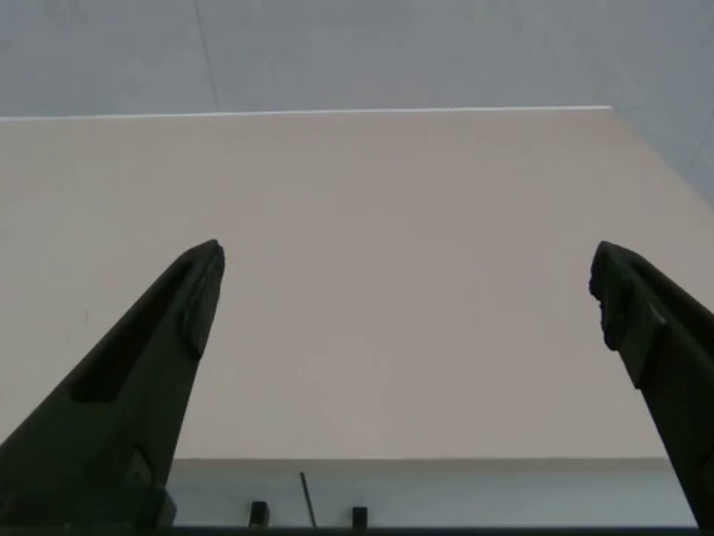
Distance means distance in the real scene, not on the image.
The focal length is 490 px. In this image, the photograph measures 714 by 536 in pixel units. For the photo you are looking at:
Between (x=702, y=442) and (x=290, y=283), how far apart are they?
1.230 feet

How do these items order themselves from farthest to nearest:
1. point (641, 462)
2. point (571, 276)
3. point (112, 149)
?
point (112, 149)
point (571, 276)
point (641, 462)

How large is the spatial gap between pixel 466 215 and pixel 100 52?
61.8 centimetres

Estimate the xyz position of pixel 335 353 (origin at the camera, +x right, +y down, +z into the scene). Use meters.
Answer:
(-0.016, 0.067, 0.377)

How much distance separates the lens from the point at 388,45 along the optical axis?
28.27 inches

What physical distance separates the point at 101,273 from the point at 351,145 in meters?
0.321

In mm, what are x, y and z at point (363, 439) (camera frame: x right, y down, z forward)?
(5, 116, 326)

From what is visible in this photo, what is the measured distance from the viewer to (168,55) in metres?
0.739

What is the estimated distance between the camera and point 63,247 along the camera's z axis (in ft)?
1.595

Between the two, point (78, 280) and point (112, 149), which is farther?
point (112, 149)

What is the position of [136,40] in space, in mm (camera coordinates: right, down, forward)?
(-328, -338, 727)

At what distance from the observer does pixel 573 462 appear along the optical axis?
0.311 meters

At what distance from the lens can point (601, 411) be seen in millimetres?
331

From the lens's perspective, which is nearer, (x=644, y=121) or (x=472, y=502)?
(x=472, y=502)

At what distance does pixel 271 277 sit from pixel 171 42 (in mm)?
490

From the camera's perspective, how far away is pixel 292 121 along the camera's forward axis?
665 millimetres

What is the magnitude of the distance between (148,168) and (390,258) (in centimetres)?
33.2

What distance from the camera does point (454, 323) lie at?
39.3 centimetres

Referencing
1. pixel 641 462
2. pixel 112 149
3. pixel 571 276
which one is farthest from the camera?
pixel 112 149

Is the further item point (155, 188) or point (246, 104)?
point (246, 104)

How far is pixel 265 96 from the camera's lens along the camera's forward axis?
2.486 ft

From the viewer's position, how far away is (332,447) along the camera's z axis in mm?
323

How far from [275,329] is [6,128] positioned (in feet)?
1.872
